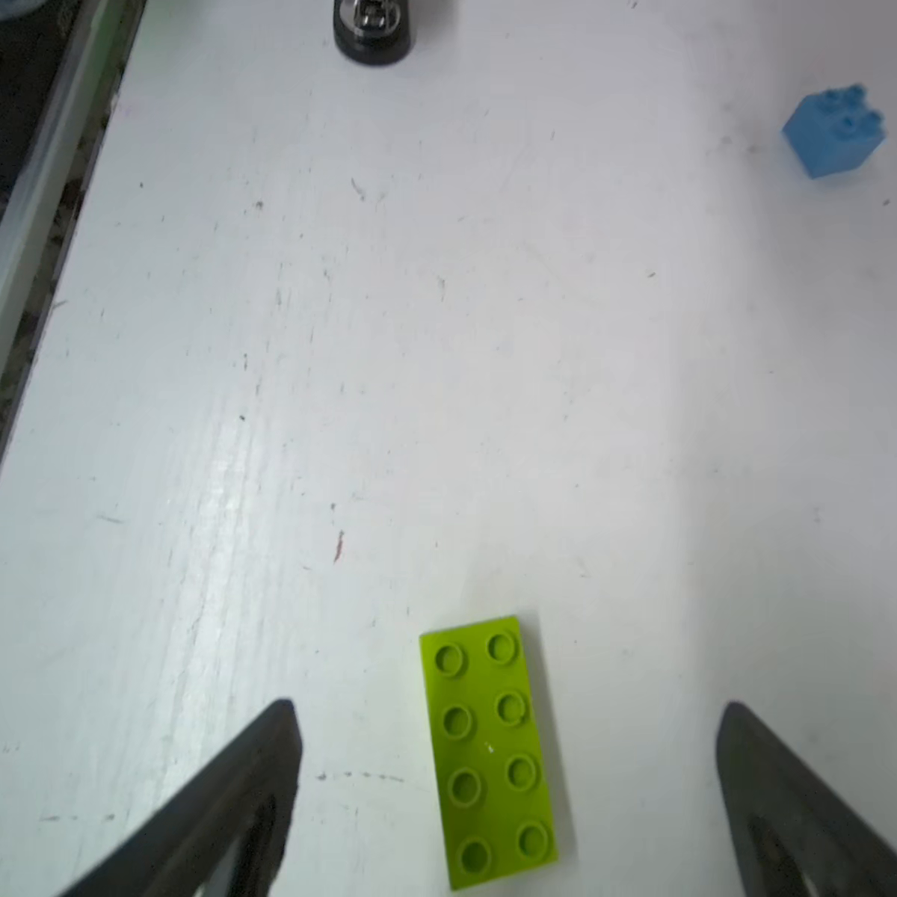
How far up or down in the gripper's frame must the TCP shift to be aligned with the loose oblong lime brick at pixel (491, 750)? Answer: 6.0 centimeters down.
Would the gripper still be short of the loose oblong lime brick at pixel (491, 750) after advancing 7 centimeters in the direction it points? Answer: No.
